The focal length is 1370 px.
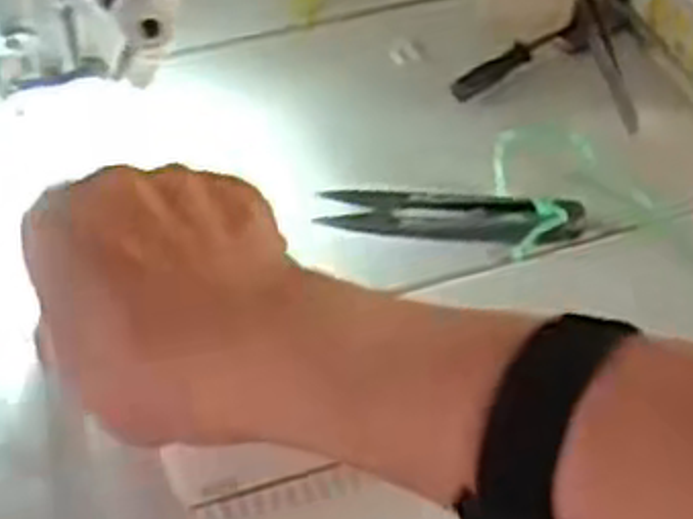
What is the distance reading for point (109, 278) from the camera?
0.384 m

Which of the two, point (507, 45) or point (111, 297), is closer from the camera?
point (111, 297)

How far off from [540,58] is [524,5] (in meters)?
0.025

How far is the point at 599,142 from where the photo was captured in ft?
1.694

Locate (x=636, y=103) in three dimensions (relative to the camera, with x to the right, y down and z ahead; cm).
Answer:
(11.4, -6.1, 53.0)

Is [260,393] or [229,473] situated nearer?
[260,393]

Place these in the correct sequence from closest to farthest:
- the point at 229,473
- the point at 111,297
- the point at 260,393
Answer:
the point at 260,393, the point at 111,297, the point at 229,473

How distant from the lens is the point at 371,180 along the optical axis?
518 mm

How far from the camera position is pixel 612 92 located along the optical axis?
535mm

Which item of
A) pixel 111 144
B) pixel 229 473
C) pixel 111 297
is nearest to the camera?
pixel 111 297

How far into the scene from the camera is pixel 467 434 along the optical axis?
1.036 feet

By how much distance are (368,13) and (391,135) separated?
8.3cm

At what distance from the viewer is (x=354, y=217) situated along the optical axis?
502 mm

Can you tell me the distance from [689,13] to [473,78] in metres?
0.089

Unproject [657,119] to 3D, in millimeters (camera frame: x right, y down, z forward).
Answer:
(120, -54, 520)

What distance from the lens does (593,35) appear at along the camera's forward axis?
1.841 feet

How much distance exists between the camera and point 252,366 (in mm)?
348

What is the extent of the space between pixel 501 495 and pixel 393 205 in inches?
8.12

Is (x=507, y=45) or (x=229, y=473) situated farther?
(x=507, y=45)

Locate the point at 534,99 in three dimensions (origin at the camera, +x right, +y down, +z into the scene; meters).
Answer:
(0.076, -0.064, 0.545)

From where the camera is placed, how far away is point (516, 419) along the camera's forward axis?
12.37 inches

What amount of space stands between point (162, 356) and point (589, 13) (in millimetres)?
286

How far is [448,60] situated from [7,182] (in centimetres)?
18.6
